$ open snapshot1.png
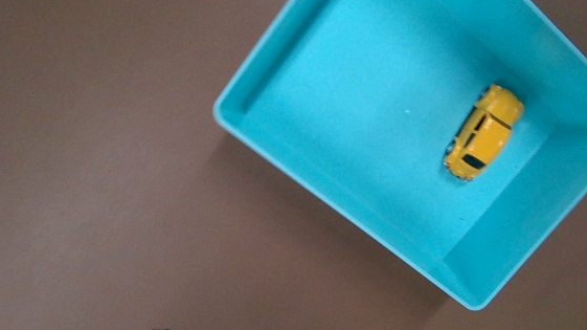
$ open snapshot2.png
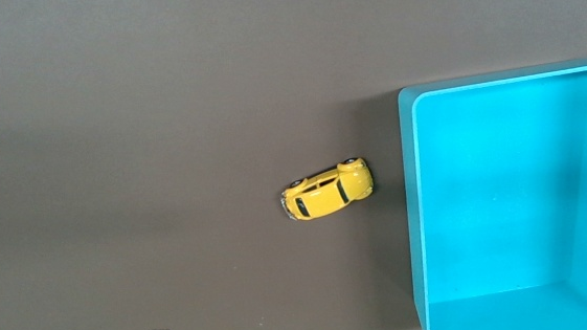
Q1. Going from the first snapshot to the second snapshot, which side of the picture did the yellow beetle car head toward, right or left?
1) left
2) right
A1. 1

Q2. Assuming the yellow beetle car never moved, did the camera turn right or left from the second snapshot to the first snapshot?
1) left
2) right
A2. 1

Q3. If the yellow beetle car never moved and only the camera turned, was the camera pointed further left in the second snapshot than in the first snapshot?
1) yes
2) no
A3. 2

